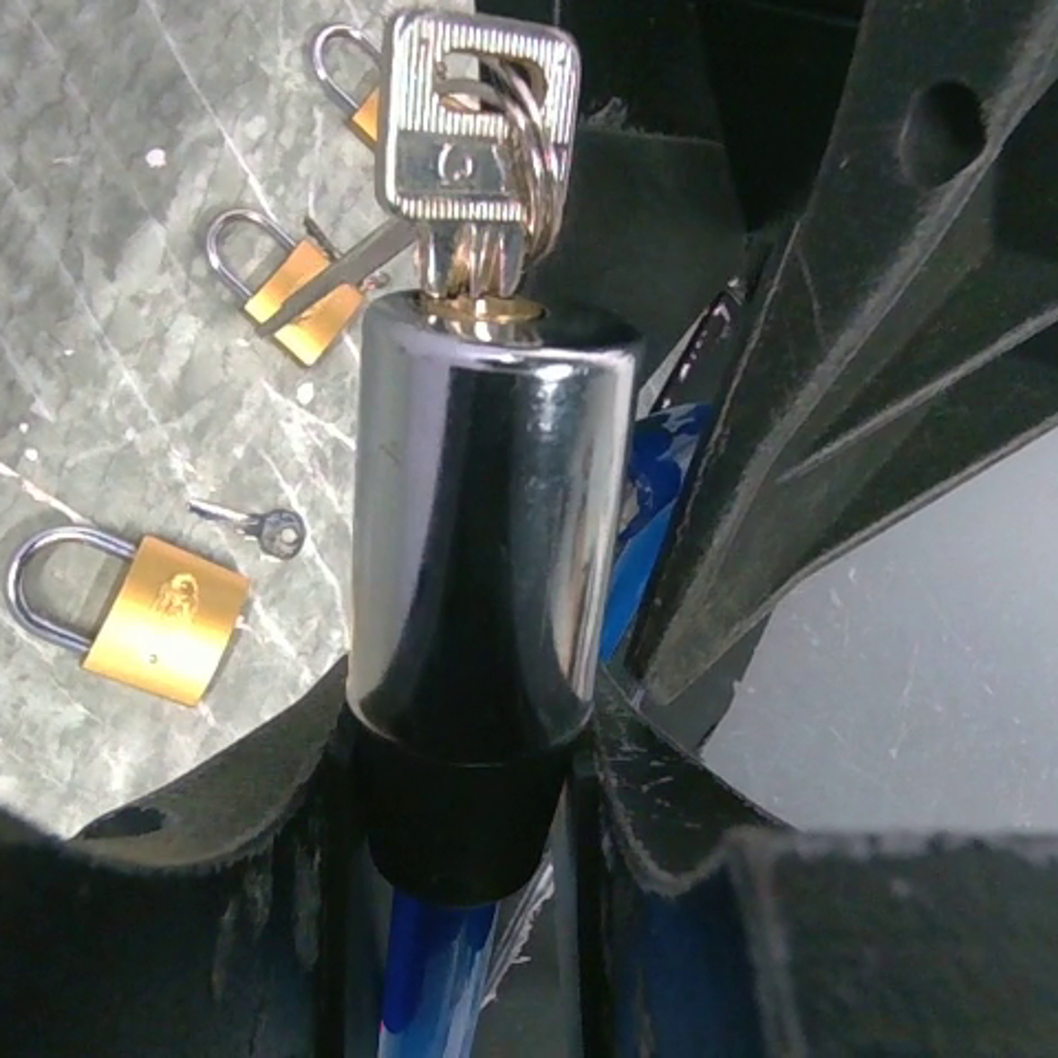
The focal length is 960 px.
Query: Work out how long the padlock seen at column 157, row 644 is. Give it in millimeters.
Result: ~73 mm
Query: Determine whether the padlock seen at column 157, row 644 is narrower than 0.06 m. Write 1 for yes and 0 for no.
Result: 1
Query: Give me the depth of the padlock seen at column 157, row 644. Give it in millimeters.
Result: ~314 mm
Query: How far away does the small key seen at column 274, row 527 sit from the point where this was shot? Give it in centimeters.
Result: ~35 cm
